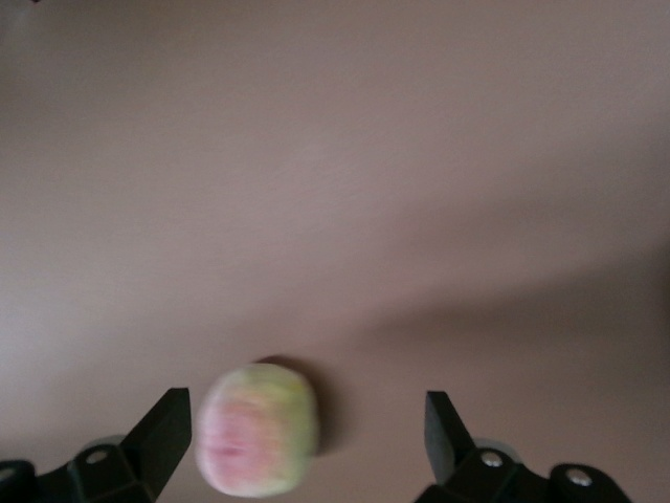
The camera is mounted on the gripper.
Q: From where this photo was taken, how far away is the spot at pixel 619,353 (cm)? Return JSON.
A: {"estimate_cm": 23.0}
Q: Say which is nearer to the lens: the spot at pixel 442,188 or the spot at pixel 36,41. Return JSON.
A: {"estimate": "spot at pixel 442,188"}
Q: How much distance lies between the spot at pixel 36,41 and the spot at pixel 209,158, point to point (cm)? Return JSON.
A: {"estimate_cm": 17.4}
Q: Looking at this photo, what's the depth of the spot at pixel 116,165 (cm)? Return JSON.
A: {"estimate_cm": 30.5}
